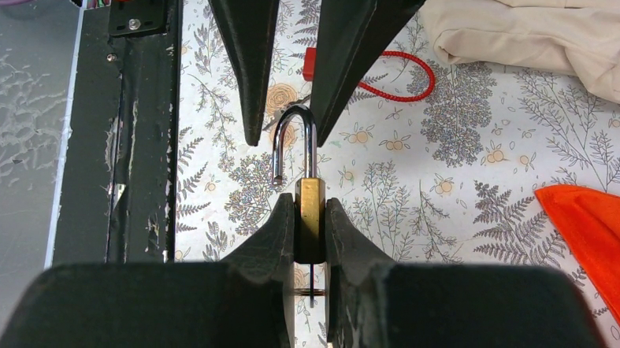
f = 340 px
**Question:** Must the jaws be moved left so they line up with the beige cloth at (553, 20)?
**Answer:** no

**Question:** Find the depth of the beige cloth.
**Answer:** 30.9 cm

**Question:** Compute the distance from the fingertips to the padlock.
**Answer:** 2.7 cm

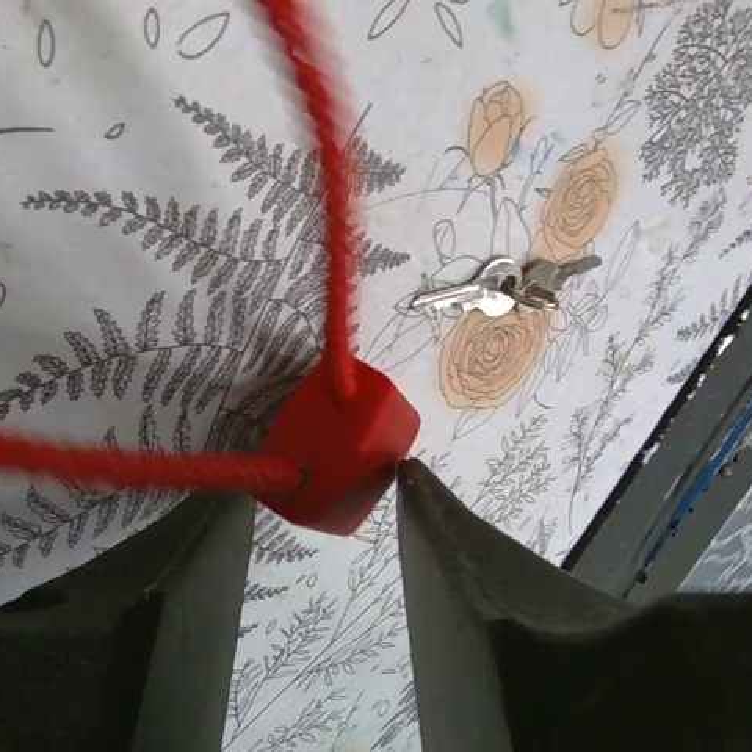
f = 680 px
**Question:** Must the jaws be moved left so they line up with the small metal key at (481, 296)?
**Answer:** no

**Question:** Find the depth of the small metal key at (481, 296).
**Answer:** 16.4 cm

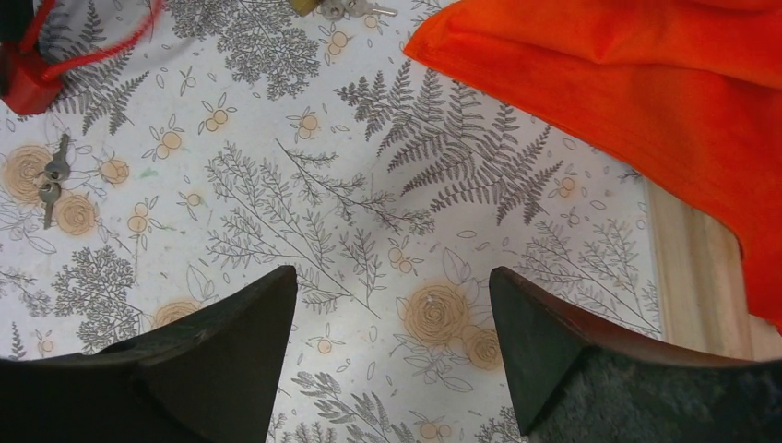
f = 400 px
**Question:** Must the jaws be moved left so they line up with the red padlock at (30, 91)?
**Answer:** yes

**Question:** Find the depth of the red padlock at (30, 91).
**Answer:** 24.7 cm

